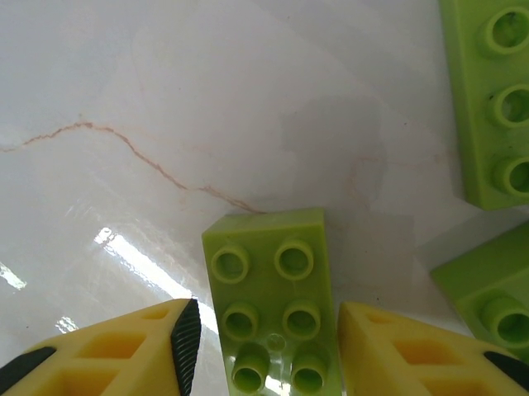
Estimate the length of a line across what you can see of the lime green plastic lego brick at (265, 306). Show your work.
Physical span ≈ 3.1 cm
Opposite edges: (216, 312), (331, 300)
Span in pixels = √((331 − 216)² + (312 − 300)²) = 116 px
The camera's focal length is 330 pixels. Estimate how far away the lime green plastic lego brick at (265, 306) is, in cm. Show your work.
Depth = focal length × physical span / span in pixels = 330 × 3.1 / 116 = 8.8 cm
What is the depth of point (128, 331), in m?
0.071
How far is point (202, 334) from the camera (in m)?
0.112
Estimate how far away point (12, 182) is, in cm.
11.4
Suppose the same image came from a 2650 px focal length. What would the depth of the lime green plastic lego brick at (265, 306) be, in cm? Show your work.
Depth = focal length × physical span / span in pixels = 2650 × 3.1 / 116 = 70.8 cm
